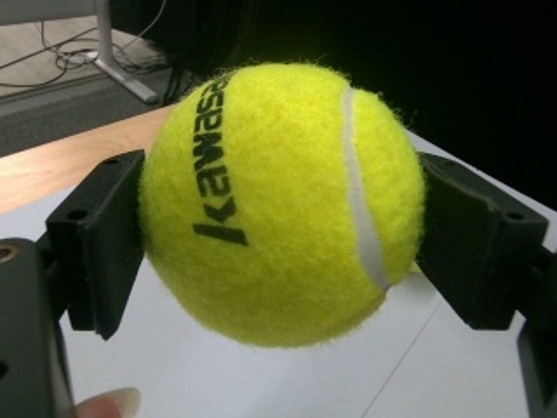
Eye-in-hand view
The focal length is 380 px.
Is point (315, 397) less than 40 cm out from the lens? Yes or no?
yes

Checking: how far is the tennis ball located at (282, 204) from my camera right now? (Unit: centimeters)
7.4

Between point (293, 39) and the tennis ball located at (282, 204), what's the distance? (Unit: centimeters)
149.6

Compare point (336, 307) with point (293, 39): which one is closer to the camera?
point (336, 307)

How far away does point (458, 377) sit from the point where this was shot? (Unit: centimeters)
28.8

How far apart are point (315, 397) and point (307, 96) in real space, point to point? (Unit: centimeters)
22.5

What's the as-the-crow-flies distance from point (300, 136) to point (336, 307)? (Unit: centimeters)
3.6

Estimate the camera's range to point (307, 96). (Unit: centimeters)
8.0

